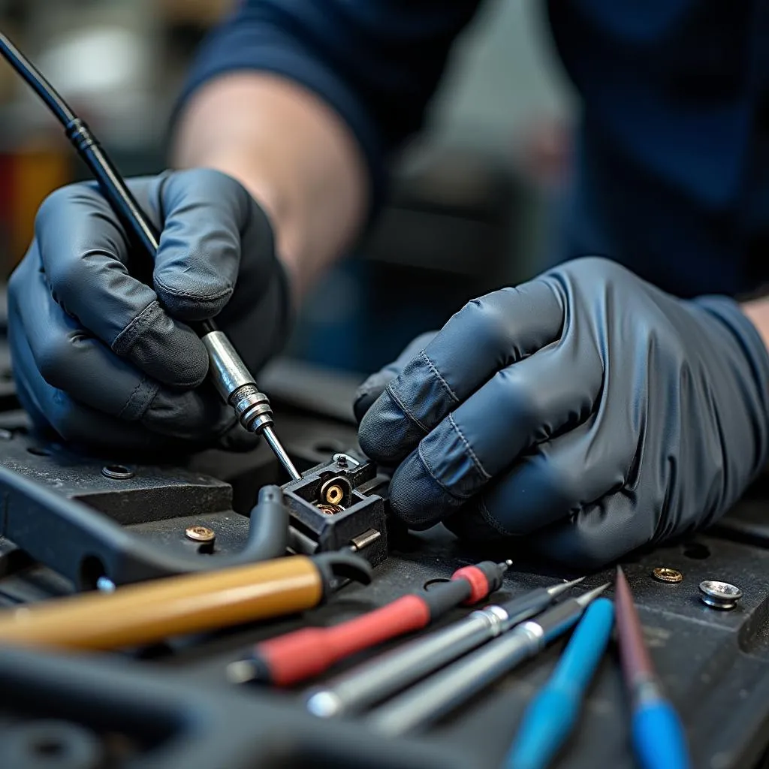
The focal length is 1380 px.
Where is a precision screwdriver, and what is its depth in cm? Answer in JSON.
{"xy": [363, 630], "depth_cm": 38.4}
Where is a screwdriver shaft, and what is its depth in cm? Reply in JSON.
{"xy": [280, 452], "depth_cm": 48.2}
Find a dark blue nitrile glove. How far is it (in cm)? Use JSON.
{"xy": [137, 326], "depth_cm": 46.7}
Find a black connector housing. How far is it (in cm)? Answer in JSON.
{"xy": [351, 513], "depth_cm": 43.8}
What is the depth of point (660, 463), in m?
0.472
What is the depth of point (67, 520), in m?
0.400
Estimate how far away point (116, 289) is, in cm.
46.6
